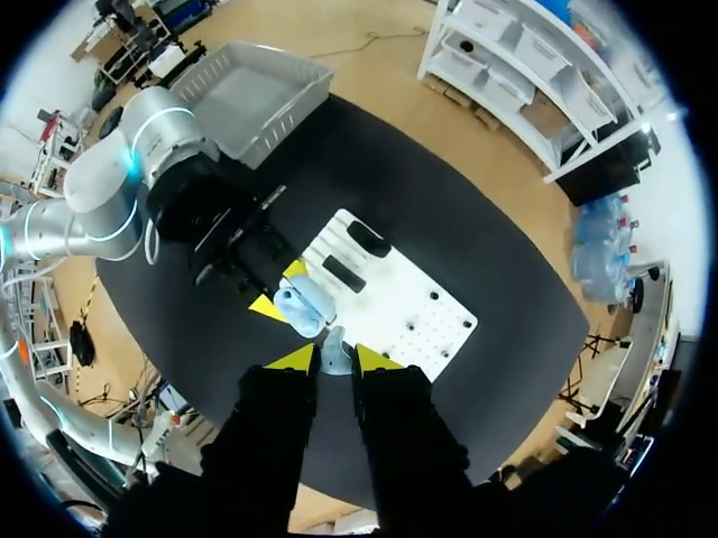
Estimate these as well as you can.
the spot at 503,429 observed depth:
0.330m
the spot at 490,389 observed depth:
0.340m
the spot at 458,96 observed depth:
1.153m
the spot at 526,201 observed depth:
1.128m
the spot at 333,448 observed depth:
0.336m
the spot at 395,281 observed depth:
0.352m
